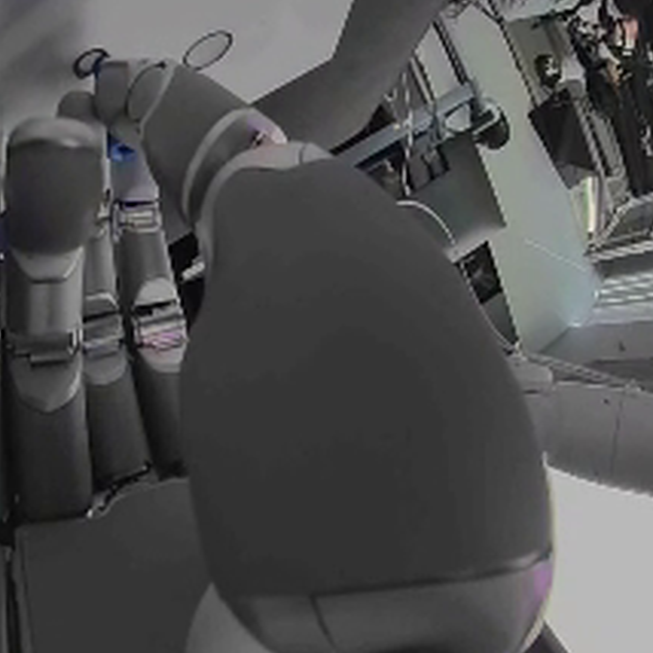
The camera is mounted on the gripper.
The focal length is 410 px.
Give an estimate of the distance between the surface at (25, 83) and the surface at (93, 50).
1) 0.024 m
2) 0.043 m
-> 1) 0.024 m
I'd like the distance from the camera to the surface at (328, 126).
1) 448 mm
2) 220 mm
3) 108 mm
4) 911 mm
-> 1) 448 mm
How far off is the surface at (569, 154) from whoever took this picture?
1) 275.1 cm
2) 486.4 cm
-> 1) 275.1 cm
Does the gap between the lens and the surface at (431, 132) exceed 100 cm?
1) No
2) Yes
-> 2) Yes
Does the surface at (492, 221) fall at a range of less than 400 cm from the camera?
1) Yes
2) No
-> 1) Yes
